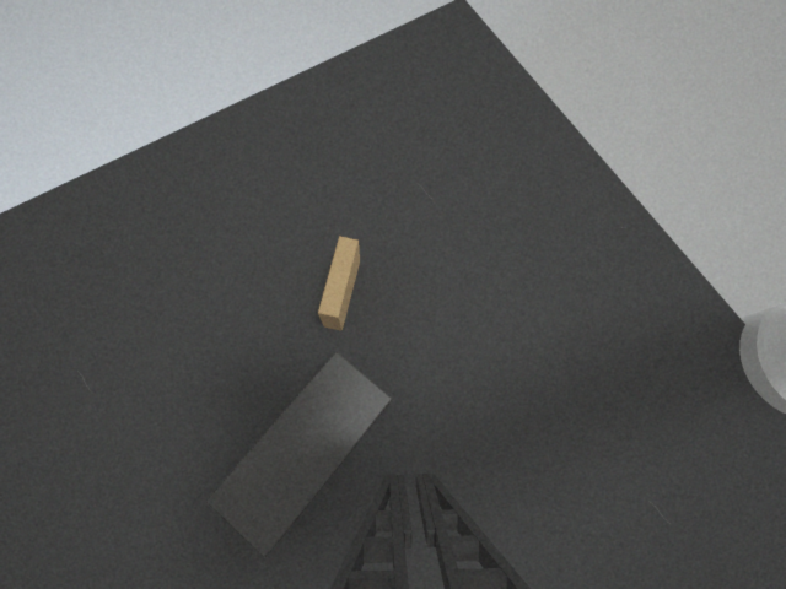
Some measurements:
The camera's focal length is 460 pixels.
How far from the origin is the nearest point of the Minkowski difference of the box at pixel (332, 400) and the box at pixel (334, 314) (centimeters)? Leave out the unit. 2.4
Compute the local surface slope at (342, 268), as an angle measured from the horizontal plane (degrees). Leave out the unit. 1
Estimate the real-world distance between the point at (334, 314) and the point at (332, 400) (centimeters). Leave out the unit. 5.8
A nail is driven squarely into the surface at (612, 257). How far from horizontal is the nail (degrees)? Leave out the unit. 90
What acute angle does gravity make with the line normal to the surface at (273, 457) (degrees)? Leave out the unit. 0
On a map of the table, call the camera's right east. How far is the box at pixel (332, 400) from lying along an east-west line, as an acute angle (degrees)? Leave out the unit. 51
